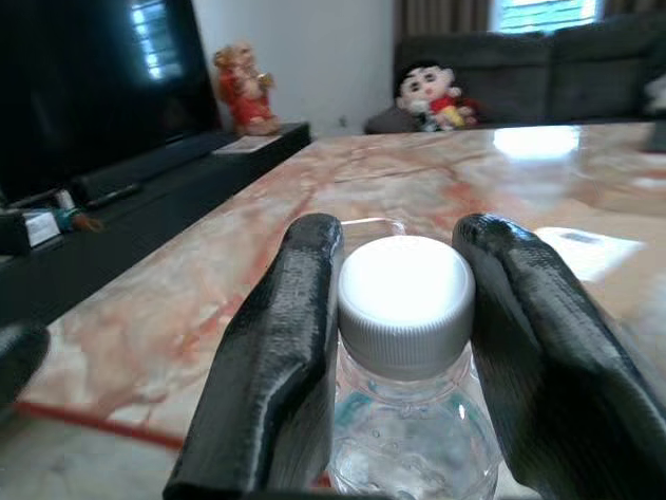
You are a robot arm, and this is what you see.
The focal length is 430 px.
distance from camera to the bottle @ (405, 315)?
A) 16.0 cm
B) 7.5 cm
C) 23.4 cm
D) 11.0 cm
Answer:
B) 7.5 cm
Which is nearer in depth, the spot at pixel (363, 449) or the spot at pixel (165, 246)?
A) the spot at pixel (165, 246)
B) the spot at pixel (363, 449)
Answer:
B) the spot at pixel (363, 449)
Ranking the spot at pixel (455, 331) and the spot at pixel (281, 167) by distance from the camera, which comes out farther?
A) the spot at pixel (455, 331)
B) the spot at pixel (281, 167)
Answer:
B) the spot at pixel (281, 167)
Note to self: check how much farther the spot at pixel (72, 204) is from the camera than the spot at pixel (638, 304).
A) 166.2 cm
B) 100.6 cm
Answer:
B) 100.6 cm
